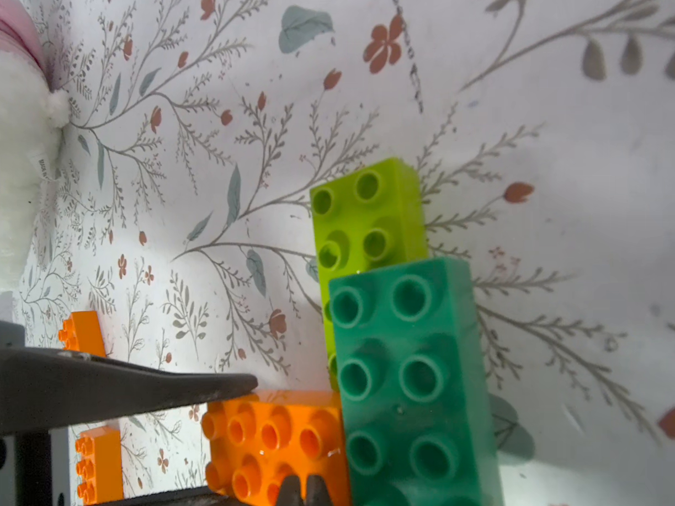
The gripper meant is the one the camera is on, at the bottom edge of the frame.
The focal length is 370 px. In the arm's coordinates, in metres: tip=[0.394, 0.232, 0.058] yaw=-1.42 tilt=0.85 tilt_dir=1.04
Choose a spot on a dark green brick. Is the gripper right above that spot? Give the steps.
Dark green brick: at (410, 411)
Where the gripper would land: (397, 446)
Offset right in the image ≈ 0.027 m
Offset up in the image ≈ 0.024 m
Image right, in the arm's axes = (cos(yaw), sin(yaw)) = (cos(-1.42), sin(-1.42)) = (0.150, -0.989)
Image up, in the arm's axes = (-sin(yaw), cos(yaw)) = (0.989, 0.150)
Move = offset right × image right + offset up × image up = 0.027 × (0.150, -0.989) + 0.024 × (0.989, 0.150) = (0.028, -0.023) m
Target = tip + move = (0.394, 0.232) + (0.028, -0.023) = (0.422, 0.209) m
Length of the move = √(0.028² + (-0.023)²) = 0.036 m
Lined up (within 0.02 m)? 0.036 ≥ 0.02, so no
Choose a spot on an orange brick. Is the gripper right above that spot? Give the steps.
Orange brick: at (272, 440)
Where the gripper would land: (397, 446)
Offset right in the image ≈ -0.014 m
Offset up in the image ≈ 0.010 m
Image right, in the arm's axes = (cos(yaw), sin(yaw)) = (cos(-1.42), sin(-1.42)) = (0.150, -0.989)
Image up, in the arm's axes = (-sin(yaw), cos(yaw)) = (0.989, 0.150)
Move = offset right × image right + offset up × image up = -0.014 × (0.150, -0.989) + 0.010 × (0.989, 0.150) = (0.008, 0.015) m
Target = tip + move = (0.394, 0.232) + (0.008, 0.015) = (0.402, 0.247) m
Length of the move = √(0.008² + 0.015²) = 0.017 m
Lined up (within 0.02 m)? 0.017 < 0.02, so yes
